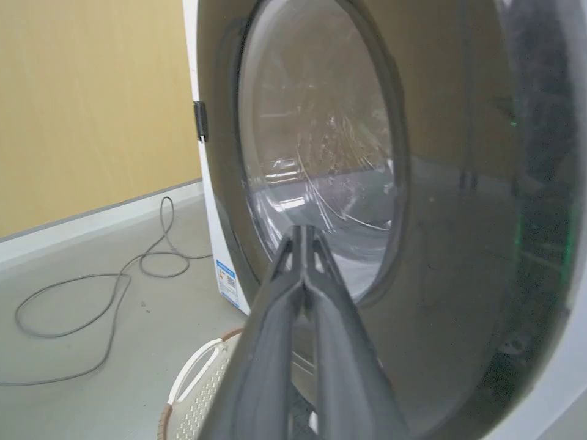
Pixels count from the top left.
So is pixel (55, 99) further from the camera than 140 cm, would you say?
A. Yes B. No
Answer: B
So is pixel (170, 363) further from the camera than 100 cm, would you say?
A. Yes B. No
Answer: B
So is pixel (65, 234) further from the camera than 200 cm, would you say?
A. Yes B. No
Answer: B
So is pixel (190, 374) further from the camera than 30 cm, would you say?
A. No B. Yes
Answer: B
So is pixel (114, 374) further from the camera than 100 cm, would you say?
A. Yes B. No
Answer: B
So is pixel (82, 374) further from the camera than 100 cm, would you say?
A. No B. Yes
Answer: A
